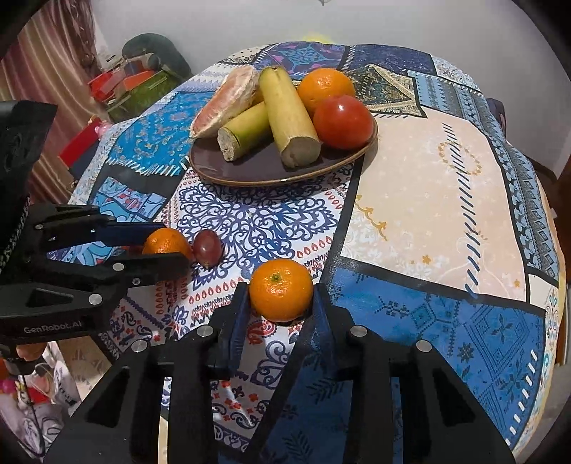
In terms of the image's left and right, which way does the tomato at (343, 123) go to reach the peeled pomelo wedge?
left
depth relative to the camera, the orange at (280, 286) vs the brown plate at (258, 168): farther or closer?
closer
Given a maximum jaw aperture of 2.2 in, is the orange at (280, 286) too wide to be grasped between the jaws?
no
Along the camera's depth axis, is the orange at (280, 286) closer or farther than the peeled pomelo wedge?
closer
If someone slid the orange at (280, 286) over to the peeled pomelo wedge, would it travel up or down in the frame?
up
